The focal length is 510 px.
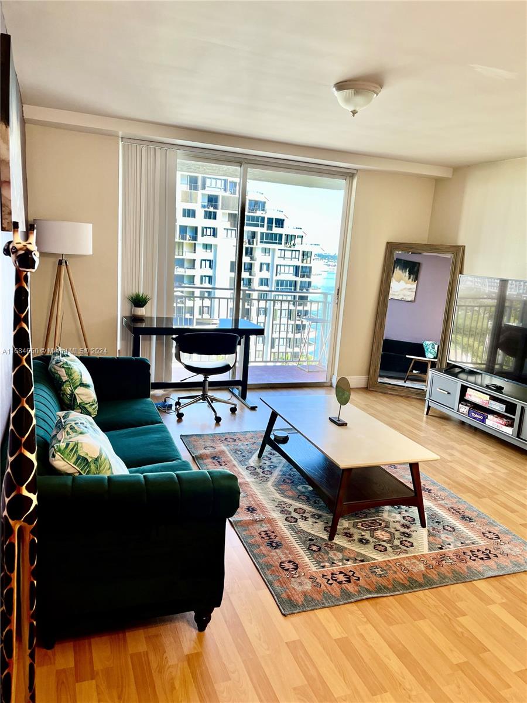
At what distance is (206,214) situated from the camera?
204 inches

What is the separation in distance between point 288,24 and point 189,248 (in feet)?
10.1

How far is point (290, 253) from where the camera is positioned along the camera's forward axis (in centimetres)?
561

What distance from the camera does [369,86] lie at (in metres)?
2.94

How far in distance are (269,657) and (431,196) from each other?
5.34 meters

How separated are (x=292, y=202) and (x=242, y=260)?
0.85 m

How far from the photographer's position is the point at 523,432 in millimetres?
4160

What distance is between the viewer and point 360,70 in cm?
276

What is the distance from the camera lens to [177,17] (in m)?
2.29

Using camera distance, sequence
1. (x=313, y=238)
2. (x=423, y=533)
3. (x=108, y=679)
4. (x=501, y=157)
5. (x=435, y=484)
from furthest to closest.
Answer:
(x=313, y=238) → (x=501, y=157) → (x=435, y=484) → (x=423, y=533) → (x=108, y=679)

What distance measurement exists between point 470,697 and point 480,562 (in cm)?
93

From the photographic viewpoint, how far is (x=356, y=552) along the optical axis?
2.65 meters

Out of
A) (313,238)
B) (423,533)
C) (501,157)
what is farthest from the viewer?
(313,238)

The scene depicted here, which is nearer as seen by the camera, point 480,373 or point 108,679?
point 108,679

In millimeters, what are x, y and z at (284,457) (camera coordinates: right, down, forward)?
(143, 707, 3391)

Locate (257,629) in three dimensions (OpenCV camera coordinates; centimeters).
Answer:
(-2, 114, 208)

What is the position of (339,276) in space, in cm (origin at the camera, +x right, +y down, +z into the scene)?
(88, -86, 586)

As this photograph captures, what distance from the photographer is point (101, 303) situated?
4.82 m

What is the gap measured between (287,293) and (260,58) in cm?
319

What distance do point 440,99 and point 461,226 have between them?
2.52 meters

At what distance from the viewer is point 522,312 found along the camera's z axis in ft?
14.4

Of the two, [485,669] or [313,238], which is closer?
[485,669]

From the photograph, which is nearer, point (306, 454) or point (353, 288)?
point (306, 454)
